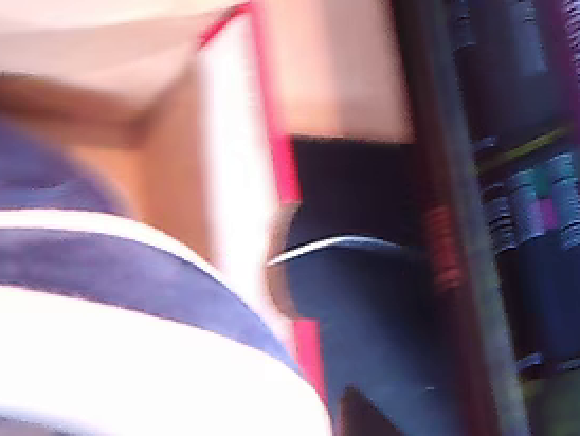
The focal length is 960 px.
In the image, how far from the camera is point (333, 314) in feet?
1.512

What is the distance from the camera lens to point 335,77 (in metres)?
0.521

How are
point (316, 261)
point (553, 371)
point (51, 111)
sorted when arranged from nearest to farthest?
1. point (553, 371)
2. point (51, 111)
3. point (316, 261)

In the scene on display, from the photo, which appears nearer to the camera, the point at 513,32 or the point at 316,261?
the point at 513,32

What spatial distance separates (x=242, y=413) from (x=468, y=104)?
0.940ft

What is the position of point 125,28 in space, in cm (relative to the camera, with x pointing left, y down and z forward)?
(5.8, -6.8, 34.1)

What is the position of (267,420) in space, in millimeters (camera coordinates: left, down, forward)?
(2, 21, 98)

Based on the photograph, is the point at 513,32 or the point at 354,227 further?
the point at 354,227

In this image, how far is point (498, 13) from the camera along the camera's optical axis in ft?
1.180

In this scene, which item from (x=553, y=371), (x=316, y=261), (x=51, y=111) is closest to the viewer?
(x=553, y=371)

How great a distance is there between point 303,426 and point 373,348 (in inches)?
14.59

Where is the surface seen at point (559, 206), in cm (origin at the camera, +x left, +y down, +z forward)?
(-9.2, -0.4, 33.2)

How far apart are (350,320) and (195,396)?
0.373 meters

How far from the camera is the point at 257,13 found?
366 millimetres

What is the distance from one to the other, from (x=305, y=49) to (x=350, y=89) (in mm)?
33

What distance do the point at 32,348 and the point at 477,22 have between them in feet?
0.990

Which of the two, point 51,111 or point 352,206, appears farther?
point 352,206

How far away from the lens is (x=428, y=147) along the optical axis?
0.380 m

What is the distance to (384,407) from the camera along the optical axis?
0.460 m

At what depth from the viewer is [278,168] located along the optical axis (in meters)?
0.343

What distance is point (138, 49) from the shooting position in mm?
354

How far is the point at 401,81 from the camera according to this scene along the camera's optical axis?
39.6cm

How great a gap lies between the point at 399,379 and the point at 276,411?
1.243 ft
